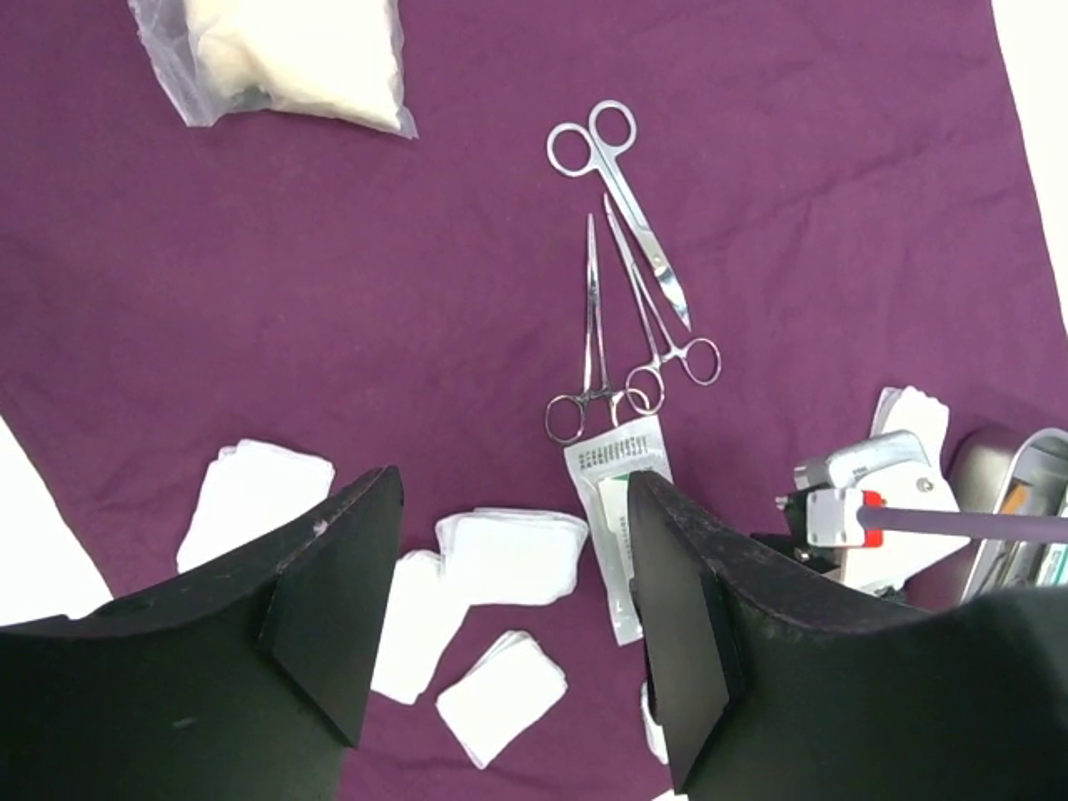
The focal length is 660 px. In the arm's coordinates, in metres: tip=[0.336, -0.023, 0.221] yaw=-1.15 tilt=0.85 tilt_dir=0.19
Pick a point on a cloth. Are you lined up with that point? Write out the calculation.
Cloth: at (342, 292)
Spot straight below the gripper: (430, 412)
Offset right in the image: about -0.043 m
Offset up in the image: about 0.063 m
Image right, in the arm's axes = (cos(yaw), sin(yaw)) = (cos(-1.15), sin(-1.15)) = (0.408, -0.913)
Image up, in the arm's axes = (-sin(yaw), cos(yaw)) = (0.913, 0.408)
Move = offset right * image right + offset up * image up = -0.043 * (0.408, -0.913) + 0.063 * (0.913, 0.408) = (0.040, 0.065) m
Goal = tip + move = (0.336, -0.023) + (0.040, 0.065) = (0.376, 0.042) m
Length of the move = sqrt(0.040^2 + 0.065^2) = 0.076 m
Lined up (within 0.02 m)? 0.076 >= 0.02, so no
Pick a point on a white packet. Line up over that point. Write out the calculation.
White packet: at (297, 57)
Spot straight below the gripper: (430, 412)
Offset right in the image: about -0.059 m
Offset up in the image: about 0.161 m
Image right, in the arm's axes = (cos(yaw), sin(yaw)) = (cos(-1.15), sin(-1.15)) = (0.408, -0.913)
Image up, in the arm's axes = (-sin(yaw), cos(yaw)) = (0.913, 0.408)
Move = offset right * image right + offset up * image up = -0.059 * (0.408, -0.913) + 0.161 * (0.913, 0.408) = (0.123, 0.120) m
Goal = tip + move = (0.336, -0.023) + (0.123, 0.120) = (0.459, 0.097) m
Length of the move = sqrt(0.123^2 + 0.120^2) = 0.172 m
Lined up to begin with (within 0.02 m)? 0.172 >= 0.02, so no
